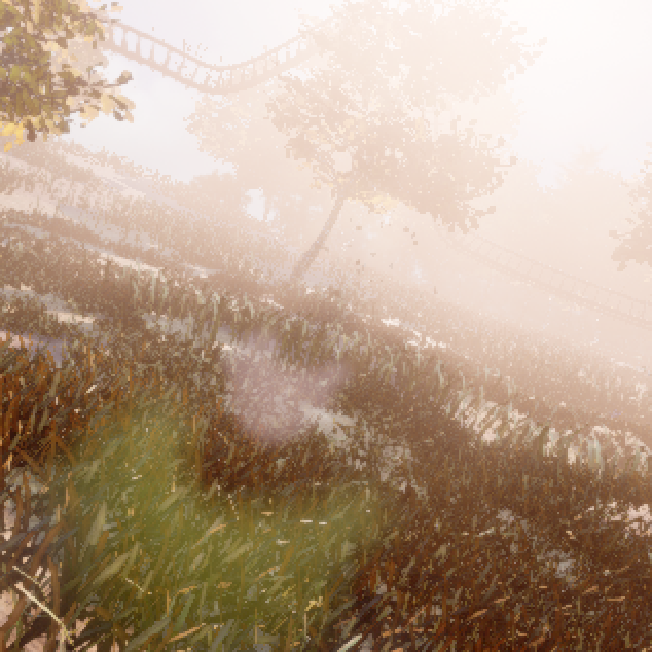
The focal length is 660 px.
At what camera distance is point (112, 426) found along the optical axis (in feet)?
14.0

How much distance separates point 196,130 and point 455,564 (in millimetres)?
71240

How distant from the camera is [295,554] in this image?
372 cm

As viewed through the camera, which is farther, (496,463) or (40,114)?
(496,463)

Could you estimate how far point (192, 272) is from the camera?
28.0m

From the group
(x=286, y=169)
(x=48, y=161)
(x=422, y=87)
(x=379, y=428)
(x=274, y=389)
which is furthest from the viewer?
(x=286, y=169)

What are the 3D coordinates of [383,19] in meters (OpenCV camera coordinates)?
(2.54, -13.65, 28.37)

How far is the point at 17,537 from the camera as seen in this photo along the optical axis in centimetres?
229

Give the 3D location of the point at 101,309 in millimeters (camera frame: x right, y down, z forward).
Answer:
(-4811, -406, 14124)

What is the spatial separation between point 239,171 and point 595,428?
47.4 meters

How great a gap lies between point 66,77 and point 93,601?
27.5 ft

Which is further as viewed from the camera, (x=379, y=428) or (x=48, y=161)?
(x=48, y=161)

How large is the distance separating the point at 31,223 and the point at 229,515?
25.4 m

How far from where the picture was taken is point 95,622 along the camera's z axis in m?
2.52

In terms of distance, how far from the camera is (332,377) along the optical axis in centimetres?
1114

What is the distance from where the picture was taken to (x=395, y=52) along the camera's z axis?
28.3 meters

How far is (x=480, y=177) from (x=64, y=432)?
1096 inches

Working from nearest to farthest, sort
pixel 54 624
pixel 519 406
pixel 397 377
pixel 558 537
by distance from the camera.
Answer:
1. pixel 54 624
2. pixel 558 537
3. pixel 397 377
4. pixel 519 406

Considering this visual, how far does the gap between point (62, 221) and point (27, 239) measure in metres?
7.05

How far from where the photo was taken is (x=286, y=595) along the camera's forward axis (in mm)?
3191

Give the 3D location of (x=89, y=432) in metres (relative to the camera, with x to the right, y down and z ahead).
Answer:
(-1.44, 0.63, 4.05)

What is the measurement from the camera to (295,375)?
12.1 metres

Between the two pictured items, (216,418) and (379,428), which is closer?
(216,418)
